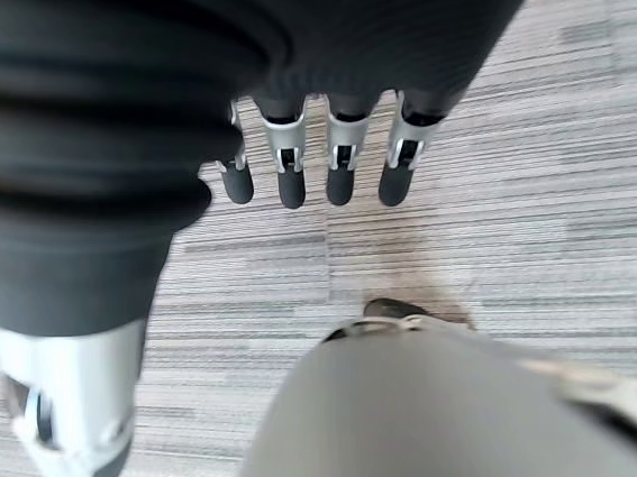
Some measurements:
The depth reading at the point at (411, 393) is 129 millimeters.
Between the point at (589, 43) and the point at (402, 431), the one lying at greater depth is the point at (589, 43).
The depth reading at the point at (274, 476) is 112 millimeters.
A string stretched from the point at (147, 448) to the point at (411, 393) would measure 659 millimeters.
